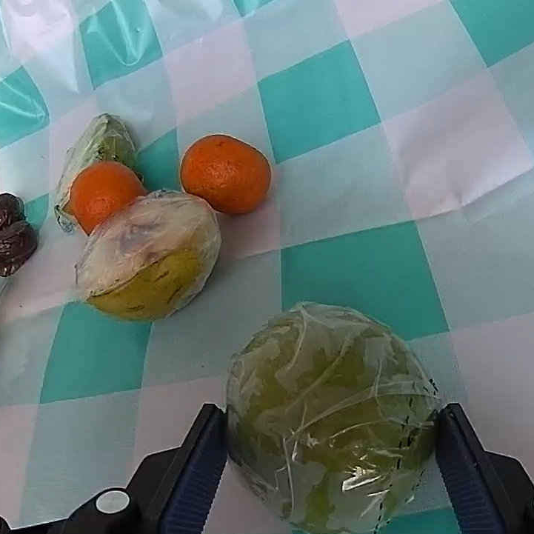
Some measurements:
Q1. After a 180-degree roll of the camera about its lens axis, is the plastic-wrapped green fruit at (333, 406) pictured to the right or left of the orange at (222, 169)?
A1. Left

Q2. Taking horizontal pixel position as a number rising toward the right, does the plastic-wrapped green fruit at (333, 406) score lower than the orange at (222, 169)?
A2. No

